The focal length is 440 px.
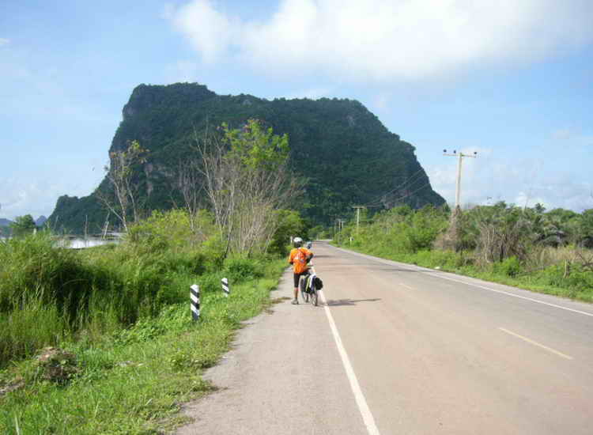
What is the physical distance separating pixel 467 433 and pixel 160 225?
69.2 ft

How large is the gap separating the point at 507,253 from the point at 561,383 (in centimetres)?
2033

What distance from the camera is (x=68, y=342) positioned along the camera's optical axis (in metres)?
8.88

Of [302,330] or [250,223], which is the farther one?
[250,223]

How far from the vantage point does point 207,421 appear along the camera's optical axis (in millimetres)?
4531

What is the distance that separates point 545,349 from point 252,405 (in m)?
5.28

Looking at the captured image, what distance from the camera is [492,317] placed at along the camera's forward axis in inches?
414

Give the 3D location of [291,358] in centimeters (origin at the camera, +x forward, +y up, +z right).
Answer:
(698, -225, -8)

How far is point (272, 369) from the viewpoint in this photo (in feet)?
20.9

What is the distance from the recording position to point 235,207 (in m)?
25.5

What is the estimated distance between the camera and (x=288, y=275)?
2342 cm

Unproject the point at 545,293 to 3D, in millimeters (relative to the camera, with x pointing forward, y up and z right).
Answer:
(16406, -2828, 9313)

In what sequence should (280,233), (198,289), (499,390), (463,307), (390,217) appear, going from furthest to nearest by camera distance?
(390,217) → (280,233) → (463,307) → (198,289) → (499,390)

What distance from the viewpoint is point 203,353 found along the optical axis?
7.04 metres

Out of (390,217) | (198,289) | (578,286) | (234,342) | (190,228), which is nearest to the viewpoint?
(234,342)

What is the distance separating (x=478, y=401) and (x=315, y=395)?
6.23 feet

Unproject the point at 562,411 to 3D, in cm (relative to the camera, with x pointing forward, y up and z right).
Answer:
(476, -211, 289)

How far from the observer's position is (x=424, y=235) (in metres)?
41.3

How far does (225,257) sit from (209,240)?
1.71 metres

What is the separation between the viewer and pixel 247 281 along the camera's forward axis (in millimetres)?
18734

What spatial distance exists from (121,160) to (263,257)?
12.2 meters

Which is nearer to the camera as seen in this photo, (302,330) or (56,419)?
(56,419)

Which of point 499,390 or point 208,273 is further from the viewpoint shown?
point 208,273
